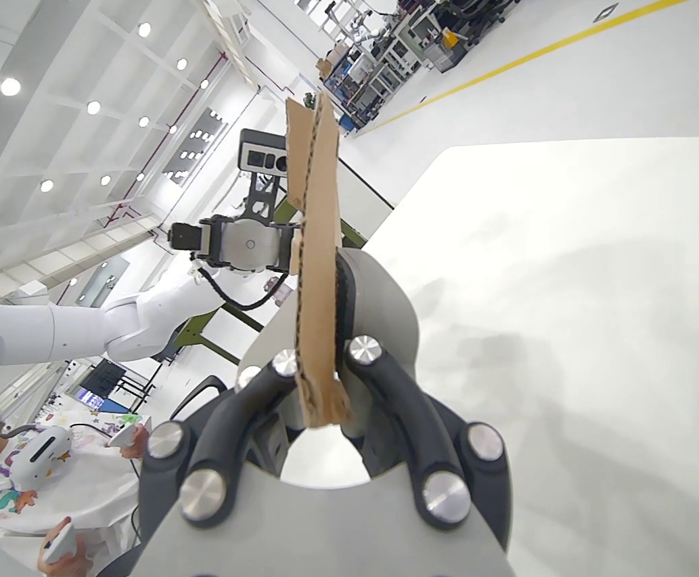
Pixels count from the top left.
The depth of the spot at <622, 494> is 16 cm.
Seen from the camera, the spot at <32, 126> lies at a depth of 357 cm.
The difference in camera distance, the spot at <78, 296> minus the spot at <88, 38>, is 127 cm.
